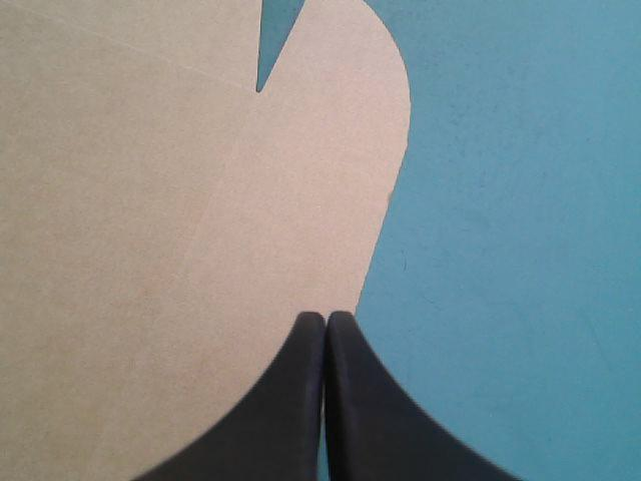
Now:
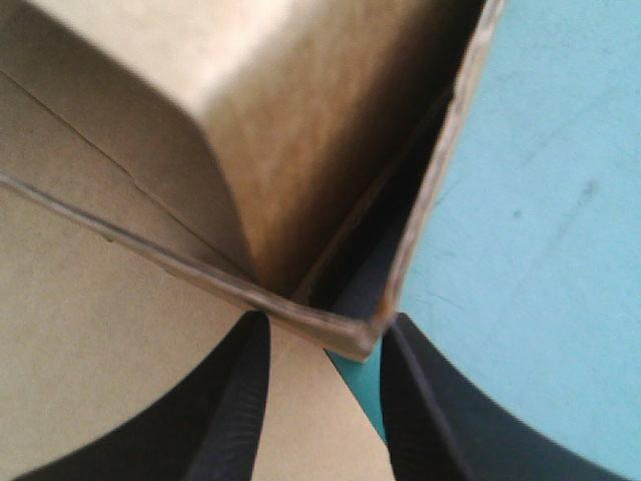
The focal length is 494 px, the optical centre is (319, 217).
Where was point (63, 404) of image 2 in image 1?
[36, 358]
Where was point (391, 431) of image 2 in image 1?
on the gripper
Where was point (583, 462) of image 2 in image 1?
on the gripper
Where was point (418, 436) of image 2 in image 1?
on the gripper
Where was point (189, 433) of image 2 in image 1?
on the gripper
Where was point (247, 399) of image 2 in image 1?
on the gripper
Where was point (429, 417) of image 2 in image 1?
on the gripper
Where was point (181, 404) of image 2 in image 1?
on the gripper
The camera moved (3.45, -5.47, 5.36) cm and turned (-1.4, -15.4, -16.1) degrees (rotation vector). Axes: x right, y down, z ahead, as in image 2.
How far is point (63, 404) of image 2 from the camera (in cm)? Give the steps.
In image 1: (36, 358)
Lens distortion: small
Corrected for the turn = (36, 358) rotated by (1.4, 15.4, 16.1) degrees = (169, 273)
Parallax in y = 273 − 404 = -131 px
Pixels from centre = 273 − 217 = 56 px
Depth = (focal length × move down − pixels from centre × move ahead) ÷ parallax = (494 × (-5.47) − 56 × 5.36) ÷ (-131) = (-2702.18 − 300.16) ÷ (-131) = -3002.34 ÷ (-131) = 22.9 cm
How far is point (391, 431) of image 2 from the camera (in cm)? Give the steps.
In image 1: it moves with the camera, so can't triangulate
Depth by eye ≈ 10.7 cm
